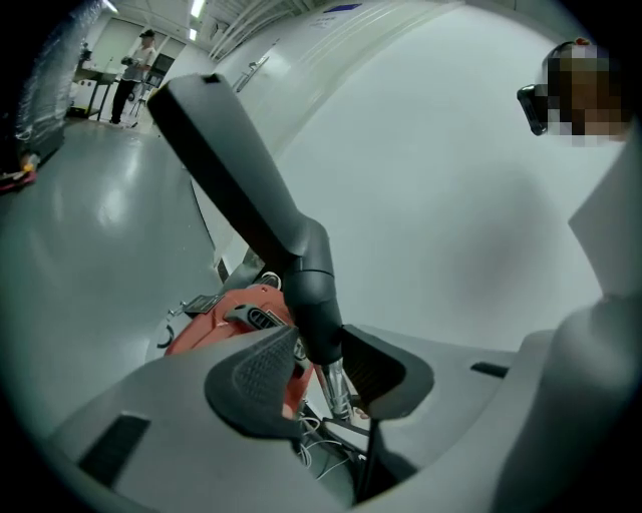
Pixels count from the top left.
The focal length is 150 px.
Which is closest to the camera between the surface at 202,224 and the surface at 451,195?
A. the surface at 202,224
B. the surface at 451,195
B
What distance is the surface at 348,239 from the camera at?
A. 26.1in
B. 14.6in
C. 8.2in
D. 4.6in
B
Which lies at a shorter distance from the camera: the surface at 384,219 or the surface at 197,206?
A. the surface at 197,206
B. the surface at 384,219
B
Does the surface at 399,260 fall at a range of less than 30in from the camera?
A. Yes
B. No
A
Distance of the surface at 202,224 relative to the surface at 197,206?
A. 8.5in
B. 38.2in
C. 14.1in
D. 23.2in
A
Report the depth value at the surface at 415,308.
A. 11.6in
B. 20.5in
A
